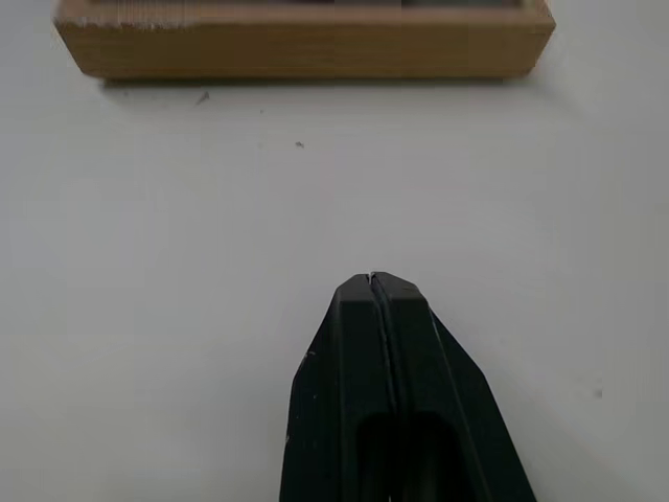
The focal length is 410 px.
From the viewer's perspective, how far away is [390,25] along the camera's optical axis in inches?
5.03

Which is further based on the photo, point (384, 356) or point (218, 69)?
point (218, 69)

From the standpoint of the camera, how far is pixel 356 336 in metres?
0.068

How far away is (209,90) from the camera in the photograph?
0.462 ft

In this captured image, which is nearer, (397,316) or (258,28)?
(397,316)

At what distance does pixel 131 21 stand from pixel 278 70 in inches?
1.81

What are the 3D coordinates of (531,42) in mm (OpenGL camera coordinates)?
(67, 69, -135)

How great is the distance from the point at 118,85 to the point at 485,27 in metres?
0.123

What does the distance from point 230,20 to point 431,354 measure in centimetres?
11.4

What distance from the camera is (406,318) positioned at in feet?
0.229

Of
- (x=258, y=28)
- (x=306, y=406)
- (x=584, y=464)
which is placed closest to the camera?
(x=306, y=406)

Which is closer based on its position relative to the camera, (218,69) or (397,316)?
(397,316)

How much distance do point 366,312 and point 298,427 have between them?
22mm

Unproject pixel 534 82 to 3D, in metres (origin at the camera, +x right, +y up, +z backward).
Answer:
(0.075, 0.061, -0.149)

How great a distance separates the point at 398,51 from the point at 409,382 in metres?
0.113

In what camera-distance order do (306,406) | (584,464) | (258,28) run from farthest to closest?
(258,28) > (584,464) > (306,406)

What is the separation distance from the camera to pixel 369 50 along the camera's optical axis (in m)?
0.134

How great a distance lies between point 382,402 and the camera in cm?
5.9

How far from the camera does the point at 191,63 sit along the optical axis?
0.442 feet

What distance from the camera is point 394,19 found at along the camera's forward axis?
127 millimetres

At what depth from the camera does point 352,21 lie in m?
0.126

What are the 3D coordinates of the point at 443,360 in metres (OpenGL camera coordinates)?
(0.018, -0.017, -0.064)

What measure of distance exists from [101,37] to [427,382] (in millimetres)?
136
